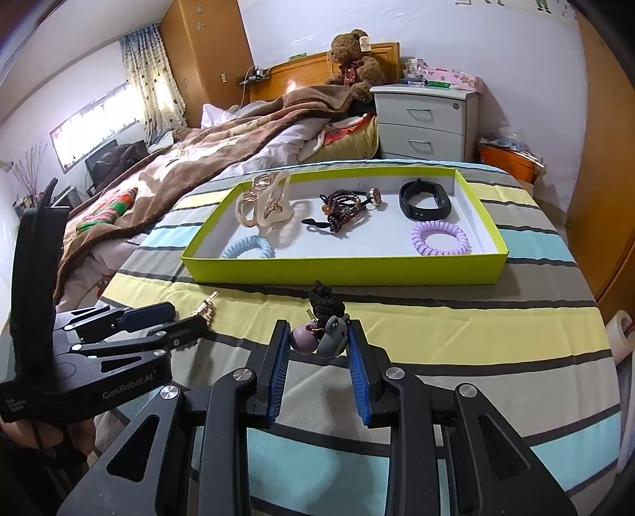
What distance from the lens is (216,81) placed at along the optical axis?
4.993 feet

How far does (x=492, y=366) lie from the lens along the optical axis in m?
0.116

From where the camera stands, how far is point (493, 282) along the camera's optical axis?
6.16 inches

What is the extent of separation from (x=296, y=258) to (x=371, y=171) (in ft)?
0.527

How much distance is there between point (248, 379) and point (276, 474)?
8.1 cm

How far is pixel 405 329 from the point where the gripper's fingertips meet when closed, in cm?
6.3

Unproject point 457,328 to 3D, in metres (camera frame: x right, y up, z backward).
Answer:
(0.096, -0.042, -0.142)

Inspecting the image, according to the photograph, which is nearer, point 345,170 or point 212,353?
point 212,353

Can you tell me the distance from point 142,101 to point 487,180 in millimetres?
2862

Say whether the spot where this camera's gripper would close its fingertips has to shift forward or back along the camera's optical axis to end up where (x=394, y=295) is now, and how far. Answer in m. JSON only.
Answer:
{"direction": "forward", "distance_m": 0.044}

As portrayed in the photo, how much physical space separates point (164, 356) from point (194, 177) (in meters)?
0.669

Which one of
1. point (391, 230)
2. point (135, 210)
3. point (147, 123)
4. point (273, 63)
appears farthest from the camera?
point (147, 123)

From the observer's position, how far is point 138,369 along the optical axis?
89mm

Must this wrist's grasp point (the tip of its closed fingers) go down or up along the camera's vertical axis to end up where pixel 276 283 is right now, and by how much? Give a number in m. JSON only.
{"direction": "up", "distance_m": 0.023}

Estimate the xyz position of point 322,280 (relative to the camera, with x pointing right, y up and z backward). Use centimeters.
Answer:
(0.5, -1.0, -18.4)

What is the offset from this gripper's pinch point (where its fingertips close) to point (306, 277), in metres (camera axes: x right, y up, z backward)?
(-0.008, 0.028, -0.056)

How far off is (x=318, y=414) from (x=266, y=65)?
2.362 meters

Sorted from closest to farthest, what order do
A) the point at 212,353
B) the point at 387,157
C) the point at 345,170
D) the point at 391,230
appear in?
the point at 212,353 → the point at 391,230 → the point at 345,170 → the point at 387,157

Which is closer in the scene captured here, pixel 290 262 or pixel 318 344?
pixel 318 344

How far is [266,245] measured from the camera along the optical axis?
22.7cm

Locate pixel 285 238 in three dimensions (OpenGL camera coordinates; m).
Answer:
(-0.031, 0.028, -0.242)

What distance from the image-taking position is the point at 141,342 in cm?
11.2

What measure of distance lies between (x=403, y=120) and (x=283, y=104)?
651mm

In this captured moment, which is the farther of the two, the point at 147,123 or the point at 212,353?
the point at 147,123

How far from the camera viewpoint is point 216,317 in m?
0.189

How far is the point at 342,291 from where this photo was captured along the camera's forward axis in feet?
0.605

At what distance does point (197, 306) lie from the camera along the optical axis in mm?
201
